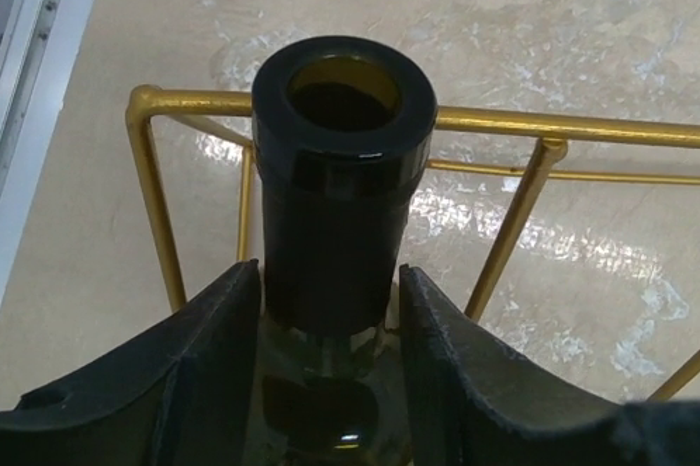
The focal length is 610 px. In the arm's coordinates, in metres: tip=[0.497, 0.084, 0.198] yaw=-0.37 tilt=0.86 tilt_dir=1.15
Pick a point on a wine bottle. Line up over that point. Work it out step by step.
Wine bottle: pixel (345, 107)
Spot straight below the gripper: (328, 274)
Error right in the image ≈ 0.001 m
Error up in the image ≈ 0.036 m
Image right, in the arm's axes = (cos(yaw), sin(yaw)) = (cos(-0.37), sin(-0.37)) = (0.932, -0.362)
Image up, in the arm's axes = (-sin(yaw), cos(yaw)) = (0.362, 0.932)
Move = error right × image right + error up × image up = 0.001 × (0.932, -0.362) + 0.036 × (0.362, 0.932) = (0.014, 0.033) m
Goal = tip + move = (0.497, 0.084) + (0.014, 0.033) = (0.511, 0.117) m
Length of the move = √(0.014² + 0.033²) = 0.036 m
Already lined up (within 0.02 m)? 0.036 ≥ 0.02, so no
